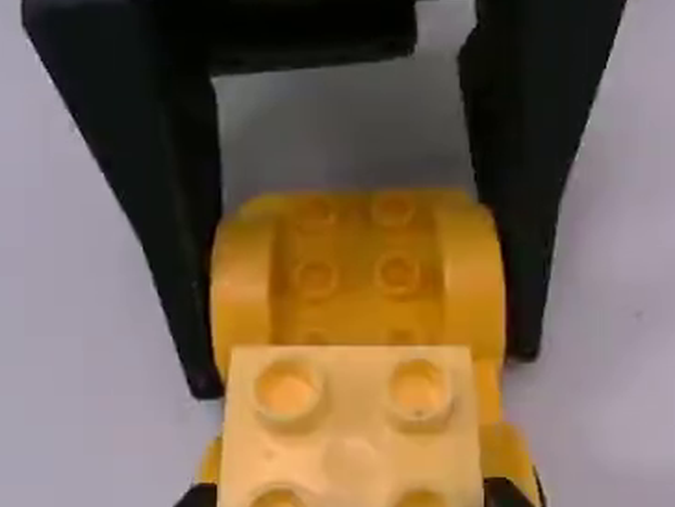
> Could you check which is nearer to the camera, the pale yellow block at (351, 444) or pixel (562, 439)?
the pale yellow block at (351, 444)
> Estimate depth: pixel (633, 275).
16.5 cm
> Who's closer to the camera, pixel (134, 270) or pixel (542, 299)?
pixel (542, 299)
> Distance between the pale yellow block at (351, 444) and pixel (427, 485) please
1.0 cm
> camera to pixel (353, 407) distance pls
9.1 cm
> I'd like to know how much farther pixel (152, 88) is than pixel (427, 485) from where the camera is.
3.6 cm
